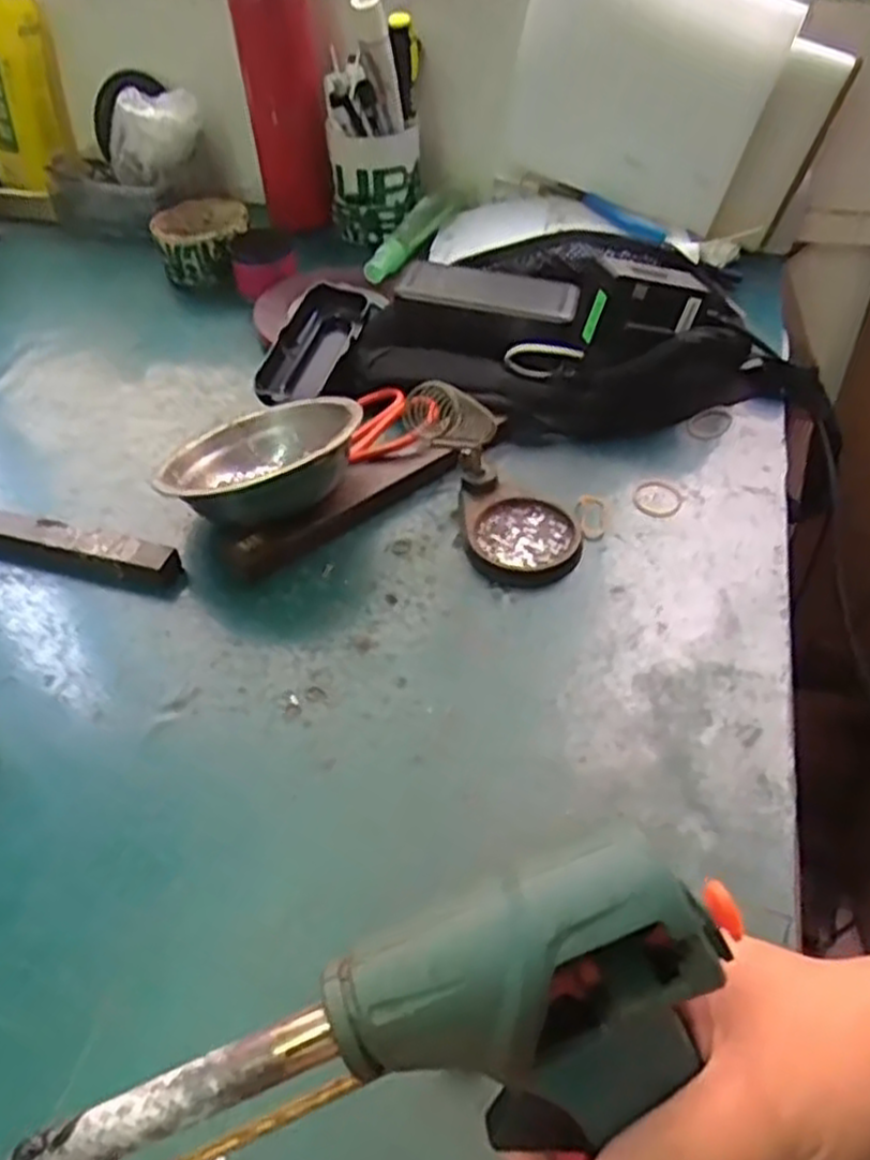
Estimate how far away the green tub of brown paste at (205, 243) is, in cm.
74.8
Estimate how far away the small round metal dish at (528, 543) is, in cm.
50.3
